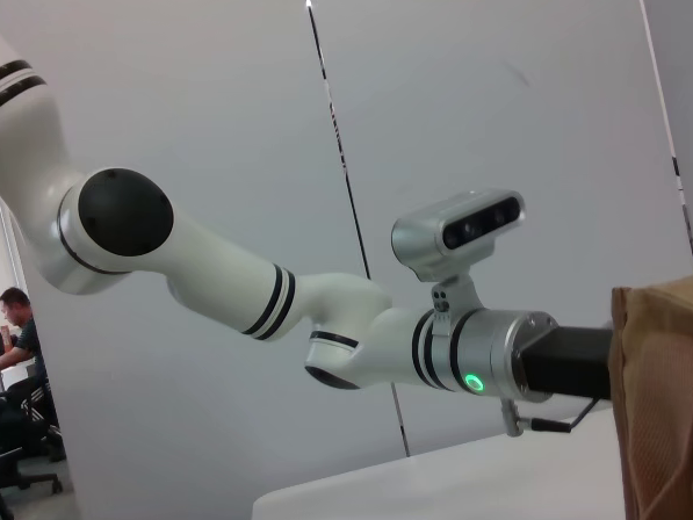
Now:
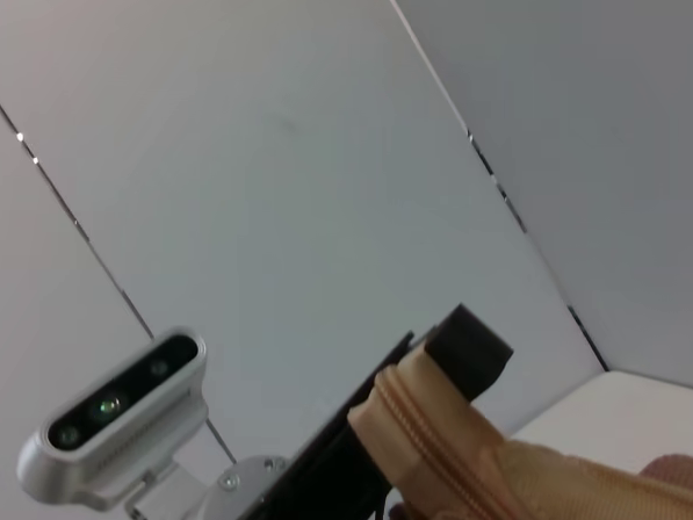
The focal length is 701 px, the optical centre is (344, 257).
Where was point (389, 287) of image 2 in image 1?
[558, 247]
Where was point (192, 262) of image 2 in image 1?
[407, 169]
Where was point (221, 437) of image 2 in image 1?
hidden
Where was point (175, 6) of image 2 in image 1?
out of view
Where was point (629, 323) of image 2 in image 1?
out of view
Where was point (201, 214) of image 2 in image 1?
[428, 133]
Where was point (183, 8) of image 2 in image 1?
out of view
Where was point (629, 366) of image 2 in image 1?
out of view
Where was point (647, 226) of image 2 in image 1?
out of view
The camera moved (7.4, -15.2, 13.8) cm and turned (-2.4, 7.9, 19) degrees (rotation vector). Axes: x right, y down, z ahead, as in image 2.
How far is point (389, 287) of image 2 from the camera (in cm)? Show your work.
Same point in image 1: (558, 247)
Lens distortion: small
With the camera's turn undone = (558, 247) rotated by (2.4, -7.9, -19) degrees = (439, 167)
Shift in y = 167 − 287 = -120 px
Pixels from centre = 167 − 257 = -90 px
Depth = (focal length × move down − pixels from centre × move ahead) ÷ shift = (701 × (-15.2) − (-90) × 13.8) ÷ (-120) = (-10655.2 − (-1242)) ÷ (-120) = -9413.2 ÷ (-120) = 78.4 cm
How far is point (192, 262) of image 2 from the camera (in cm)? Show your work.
Same point in image 1: (407, 169)
Lens distortion: small
With the camera's turn undone = (407, 169) rotated by (2.4, -7.9, -19) degrees = (275, 140)
Shift in y = 140 − 262 = -122 px
Pixels from centre = 140 − 257 = -117 px
Depth = (focal length × move down − pixels from centre × move ahead) ÷ shift = (701 × (-15.2) − (-117) × 13.8) ÷ (-122) = (-10655.2 − (-1614.6)) ÷ (-122) = -9040.6 ÷ (-122) = 74.1 cm
